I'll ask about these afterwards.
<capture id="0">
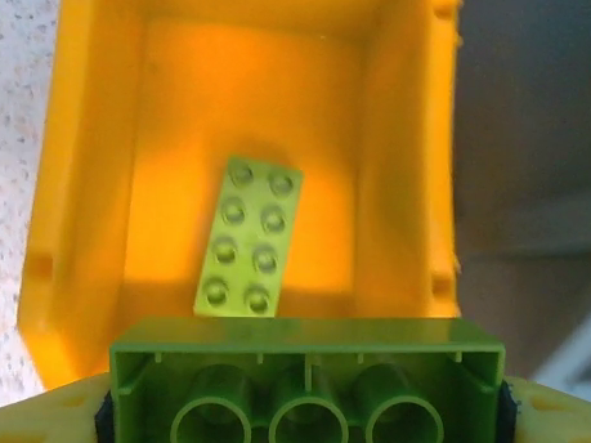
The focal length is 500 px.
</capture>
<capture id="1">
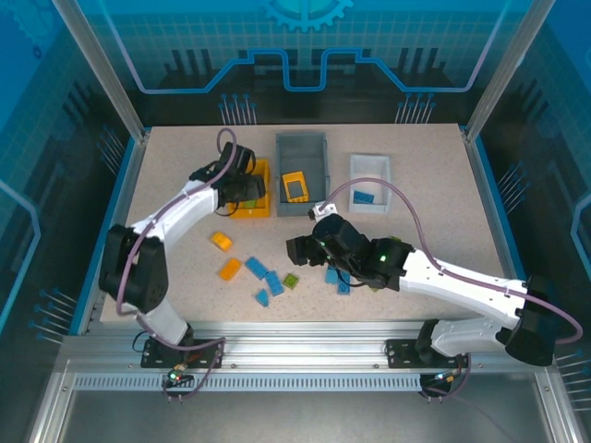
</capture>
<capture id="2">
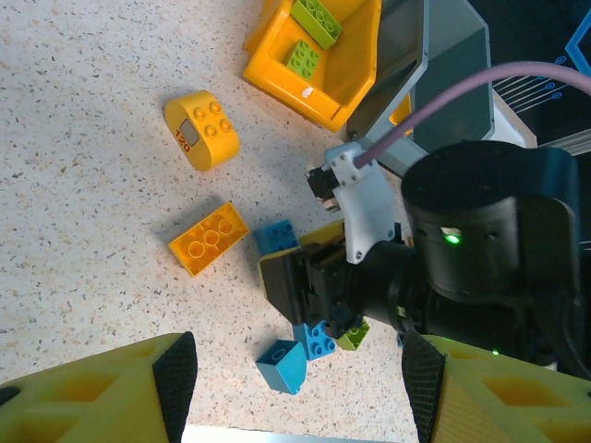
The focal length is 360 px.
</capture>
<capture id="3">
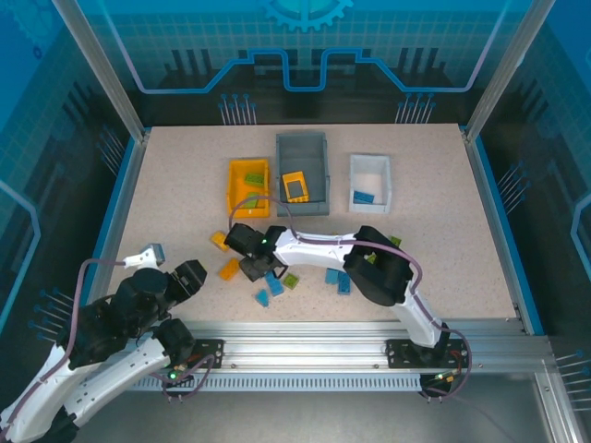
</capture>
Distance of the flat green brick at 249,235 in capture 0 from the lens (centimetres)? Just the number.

19.7

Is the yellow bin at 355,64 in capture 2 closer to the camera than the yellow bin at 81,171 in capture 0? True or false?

False

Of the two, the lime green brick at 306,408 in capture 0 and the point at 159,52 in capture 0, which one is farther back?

point at 159,52 in capture 0

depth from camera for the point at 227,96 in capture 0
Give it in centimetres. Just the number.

22.1

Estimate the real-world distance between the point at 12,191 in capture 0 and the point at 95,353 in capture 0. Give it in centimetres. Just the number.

8.4

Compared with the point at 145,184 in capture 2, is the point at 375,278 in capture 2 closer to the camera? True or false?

True

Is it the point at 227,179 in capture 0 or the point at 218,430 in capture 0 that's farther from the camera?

point at 227,179 in capture 0

